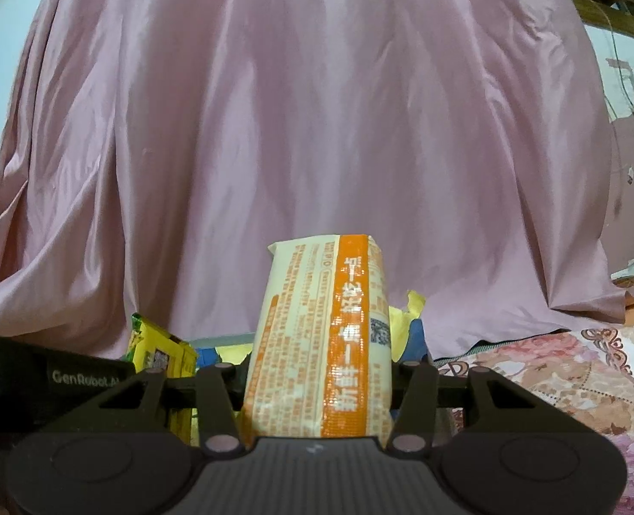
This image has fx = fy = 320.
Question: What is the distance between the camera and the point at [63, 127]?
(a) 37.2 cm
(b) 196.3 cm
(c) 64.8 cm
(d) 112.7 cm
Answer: a

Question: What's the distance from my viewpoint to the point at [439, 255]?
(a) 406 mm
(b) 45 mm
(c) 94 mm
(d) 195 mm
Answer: a

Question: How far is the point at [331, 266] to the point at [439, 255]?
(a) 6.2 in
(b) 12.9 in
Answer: b

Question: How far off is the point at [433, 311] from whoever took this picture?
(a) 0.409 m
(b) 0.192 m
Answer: a

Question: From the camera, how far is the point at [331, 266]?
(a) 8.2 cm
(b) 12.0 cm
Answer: b

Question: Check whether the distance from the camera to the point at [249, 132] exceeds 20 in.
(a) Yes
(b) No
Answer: b

